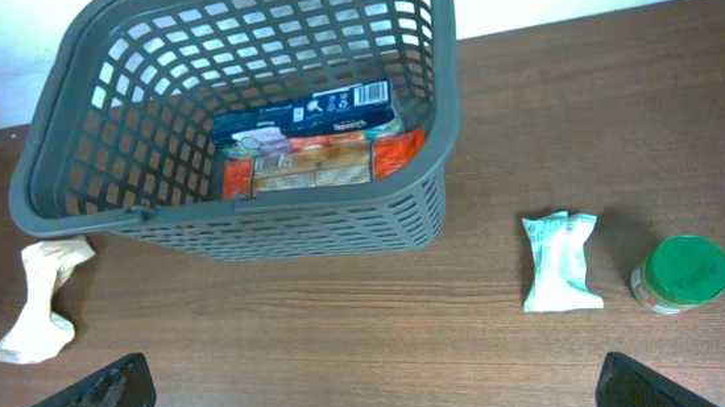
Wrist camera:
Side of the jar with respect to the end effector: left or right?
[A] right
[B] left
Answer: A
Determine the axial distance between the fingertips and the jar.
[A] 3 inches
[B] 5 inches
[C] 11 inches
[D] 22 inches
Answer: C
